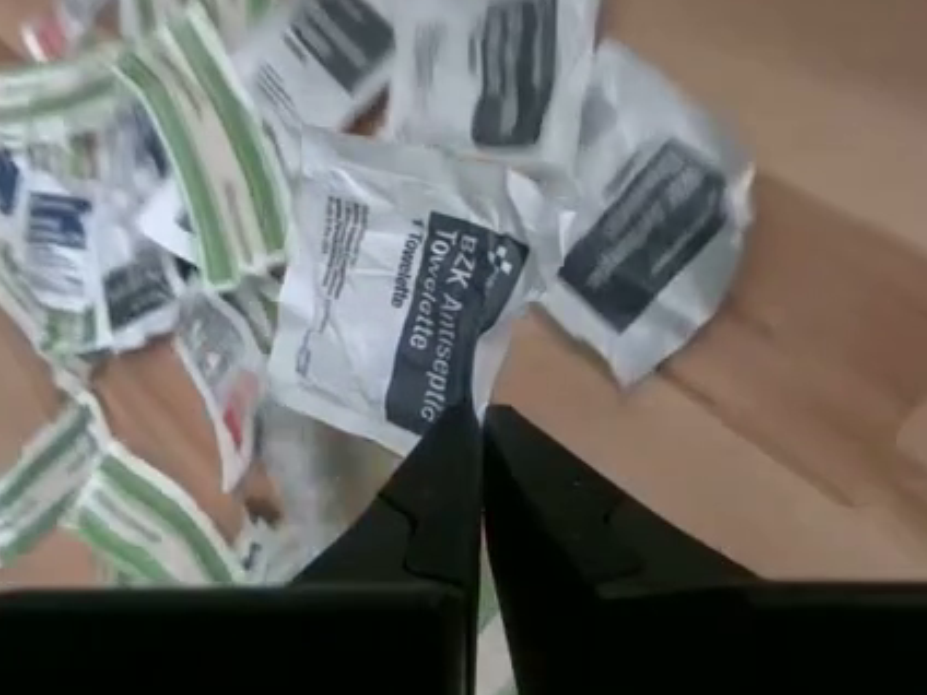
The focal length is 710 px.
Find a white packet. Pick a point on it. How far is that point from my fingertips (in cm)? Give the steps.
Where the fingertips would meet: at (489, 429), depth ~ 10.9 cm
White packet: at (637, 289), depth ~ 14.1 cm
Forward = object depth - fingertip depth = 14.1 - 10.9 = 3.2 cm
Right of the fingertips ~ 3.3 cm
Down from the fingertips ~ -2.2 cm
Total distance = sqrt(forward**2 + right**2 + down**2) = sqrt(3.2**2 + 3.3**2 + (-2.2)**2) = 5.1 cm
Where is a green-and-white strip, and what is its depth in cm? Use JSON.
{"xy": [136, 516], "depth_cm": 22.2}
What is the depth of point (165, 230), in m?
0.213
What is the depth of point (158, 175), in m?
0.222
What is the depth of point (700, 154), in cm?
13.6
